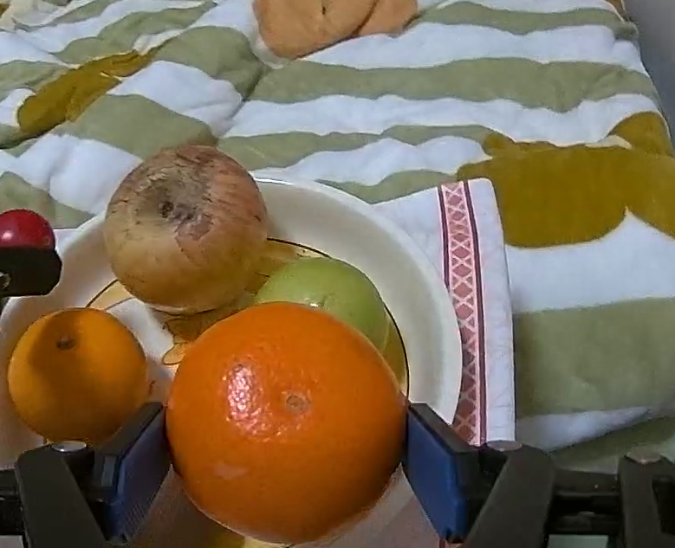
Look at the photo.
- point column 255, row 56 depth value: 74.5 cm
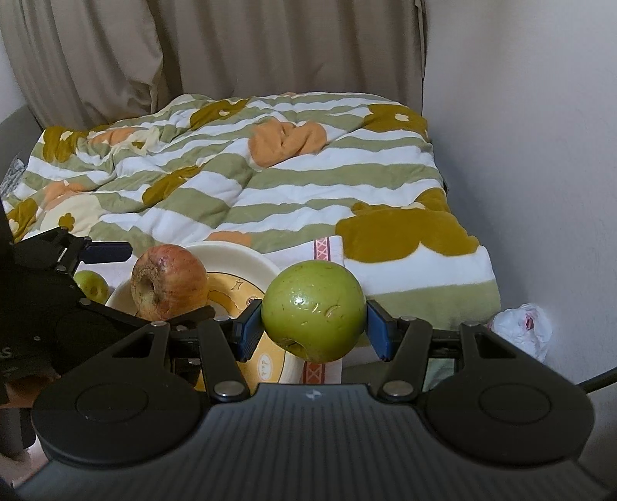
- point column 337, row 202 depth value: 57.4 cm
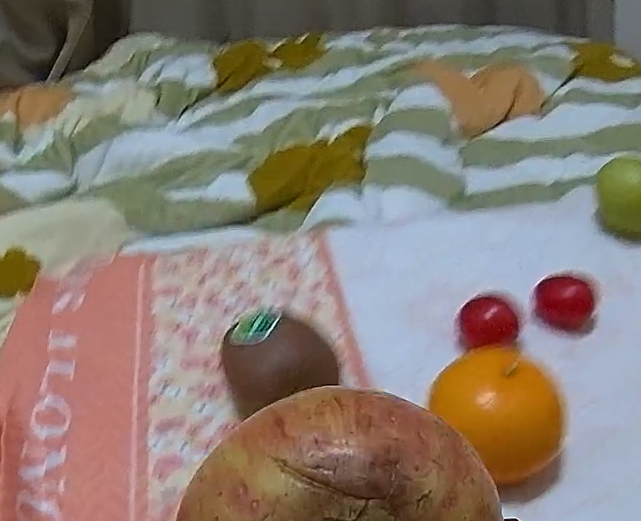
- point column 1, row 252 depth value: 73.4 cm
